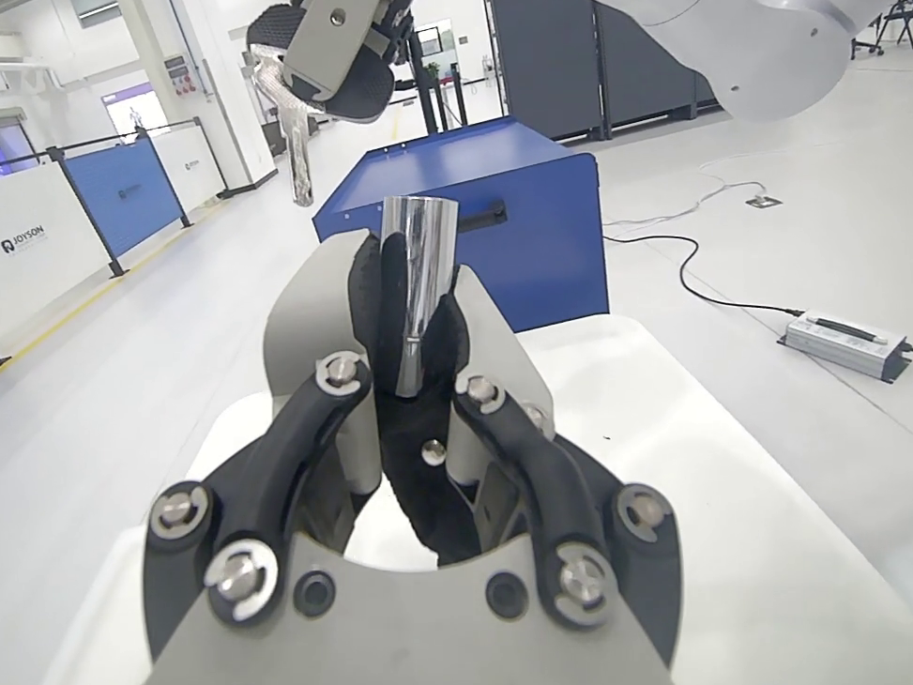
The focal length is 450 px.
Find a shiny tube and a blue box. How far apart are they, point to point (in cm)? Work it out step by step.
Shiny tube: at (416, 227), depth ≈ 11.6 cm
Blue box: at (528, 199), depth ≈ 62.5 cm
Offset across the image ≈ 18.4 cm
Depth offset = 62.5 − 11.6 = 50.9 cm
Total distance = √(offset across the image² + depth offset²) = √(18.4² + 50.9²) = 54.1 cm
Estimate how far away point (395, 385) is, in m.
0.112
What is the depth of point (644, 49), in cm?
371.5
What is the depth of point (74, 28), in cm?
513.6
